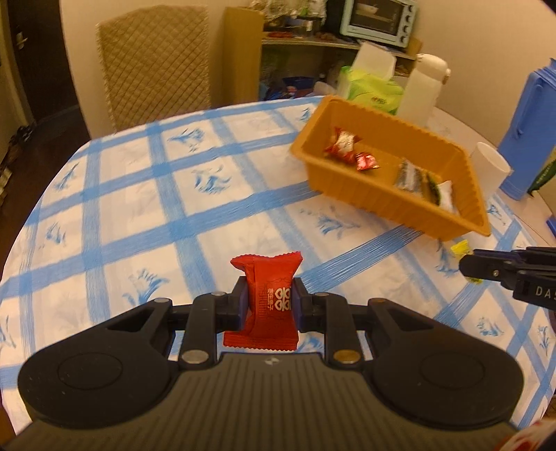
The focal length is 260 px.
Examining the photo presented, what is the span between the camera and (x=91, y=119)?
3.191 ft

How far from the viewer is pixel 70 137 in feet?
5.42

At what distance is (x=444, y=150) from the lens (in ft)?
1.20

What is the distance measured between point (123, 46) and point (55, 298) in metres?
0.90

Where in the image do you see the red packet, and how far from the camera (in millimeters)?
[269, 298], 137 millimeters

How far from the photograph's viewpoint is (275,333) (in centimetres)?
14.0

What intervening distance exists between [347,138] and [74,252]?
1.339ft

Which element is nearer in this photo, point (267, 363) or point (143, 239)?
point (267, 363)

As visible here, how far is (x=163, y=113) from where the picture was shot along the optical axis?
934mm

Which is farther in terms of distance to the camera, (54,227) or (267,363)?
(54,227)

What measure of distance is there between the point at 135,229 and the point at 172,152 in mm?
146

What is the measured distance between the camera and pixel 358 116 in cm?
39.8

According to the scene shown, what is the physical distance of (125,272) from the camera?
238 millimetres

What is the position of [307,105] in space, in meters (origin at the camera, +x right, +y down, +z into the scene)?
(0.074, -0.237, 0.501)

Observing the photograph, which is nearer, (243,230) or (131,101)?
(243,230)

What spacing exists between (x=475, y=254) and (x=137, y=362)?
24.4 cm

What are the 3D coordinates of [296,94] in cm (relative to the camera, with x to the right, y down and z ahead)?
(11.7, -57.1, 108.6)

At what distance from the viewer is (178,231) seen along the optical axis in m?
0.28
